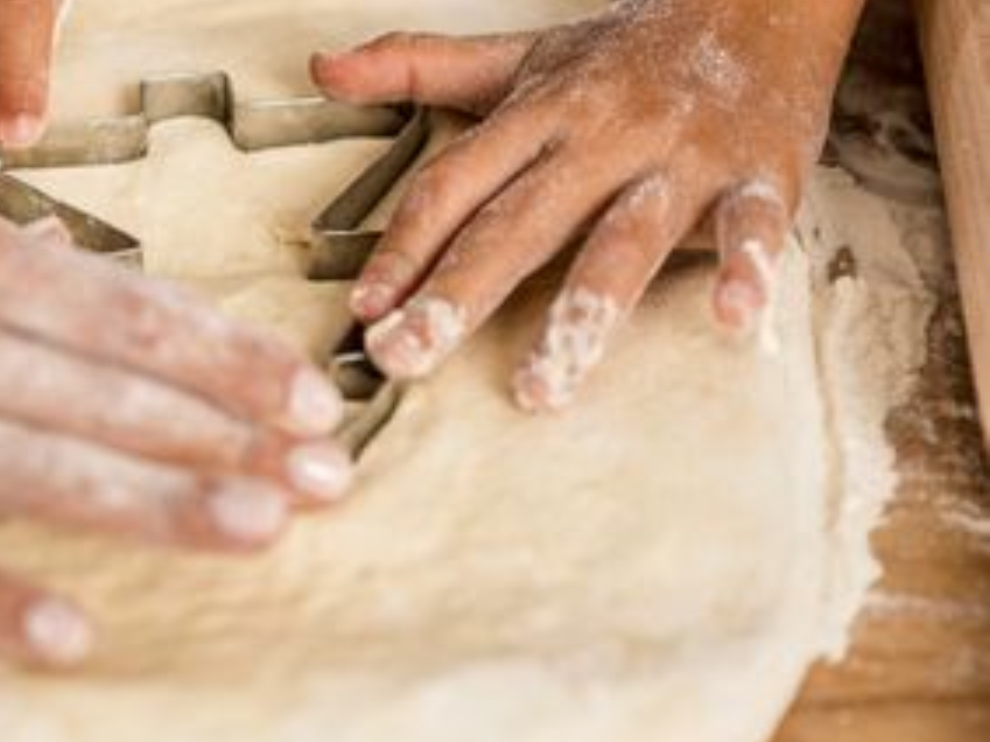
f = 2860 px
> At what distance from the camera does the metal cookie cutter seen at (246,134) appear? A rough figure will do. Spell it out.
six hundred sixty-one millimetres
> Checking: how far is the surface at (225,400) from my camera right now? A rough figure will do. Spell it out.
five hundred forty-four millimetres
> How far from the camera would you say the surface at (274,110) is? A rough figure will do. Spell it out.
six hundred fifty-nine millimetres
